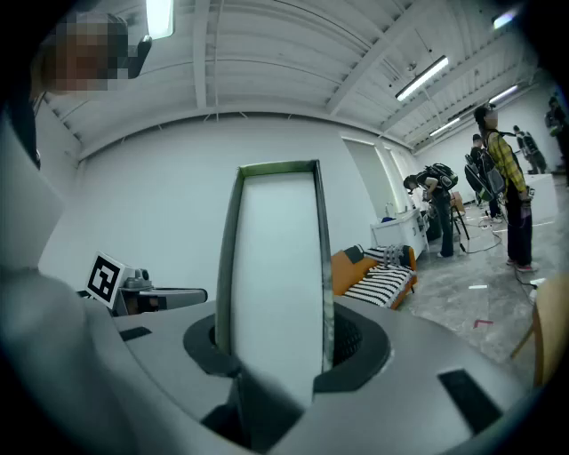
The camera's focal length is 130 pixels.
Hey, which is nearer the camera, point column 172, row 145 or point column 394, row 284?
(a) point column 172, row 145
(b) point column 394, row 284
b
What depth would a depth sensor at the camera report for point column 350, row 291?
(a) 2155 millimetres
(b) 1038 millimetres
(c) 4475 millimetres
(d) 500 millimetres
b
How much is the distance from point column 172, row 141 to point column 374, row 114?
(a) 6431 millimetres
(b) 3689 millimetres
b
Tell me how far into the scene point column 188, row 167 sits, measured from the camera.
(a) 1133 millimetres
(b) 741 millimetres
a
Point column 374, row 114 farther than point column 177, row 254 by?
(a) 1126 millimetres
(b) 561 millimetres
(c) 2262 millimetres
a
